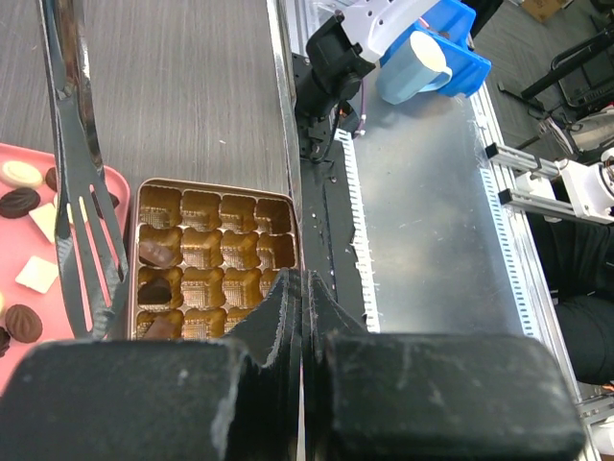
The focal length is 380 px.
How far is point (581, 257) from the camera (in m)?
1.028
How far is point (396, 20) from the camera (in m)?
0.449
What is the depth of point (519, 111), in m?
3.007
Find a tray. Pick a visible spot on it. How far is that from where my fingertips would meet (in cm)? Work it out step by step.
Where the fingertips would meet: pixel (299, 278), depth ≈ 14.9 cm
Tray: pixel (228, 235), depth ≈ 44.8 cm
Forward = object depth − fingertip depth = 44.8 − 14.9 = 29.9 cm
Right of the fingertips ≈ -9.0 cm
Down from the fingertips ≈ -1.4 cm
Distance = √(forward² + right² + down²) = √(29.9² + (-9.0)² + (-1.4)²) = 31.3 cm
